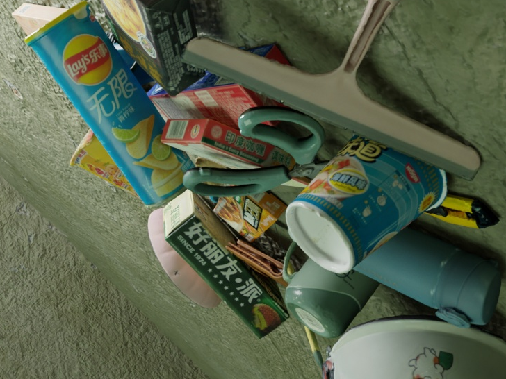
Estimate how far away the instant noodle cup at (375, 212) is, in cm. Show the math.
Opposite edges: (412, 157), (312, 260)
Real size parallel to the image plane ~ 11.9 cm
Apparent size = sqrt((412 - 312)**2 + (260 - 157)**2) = 144 px
Focal length ~ 640 px
Distance = focal length * real size / apparent size = 640 * 11.9 / 144 = 52.9 cm
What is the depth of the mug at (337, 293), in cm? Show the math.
Opposite edges: (357, 271), (314, 333)
Real size parallel to the image plane ~ 8.8 cm
Apparent size = sqrt((357 - 314)**2 + (333 - 271)**2) = 75 px
Distance = focal length * real size / apparent size = 640 * 8.8 / 75 = 75.1 cm
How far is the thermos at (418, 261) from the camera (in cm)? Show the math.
Opposite edges: (354, 269), (499, 269)
Real size parallel to the image plane ~ 14.4 cm
Apparent size = 499 - 354 = 145 px
Distance = focal length * real size / apparent size = 640 * 14.4 / 145 = 63.6 cm
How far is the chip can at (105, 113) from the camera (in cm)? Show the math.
Opposite edges: (55, 19), (173, 198)
Real size parallel to the image plane ~ 21.8 cm
Apparent size = sqrt((173 - 55)**2 + (198 - 19)**2) = 214 px
Distance = focal length * real size / apparent size = 640 * 21.8 / 214 = 65.2 cm
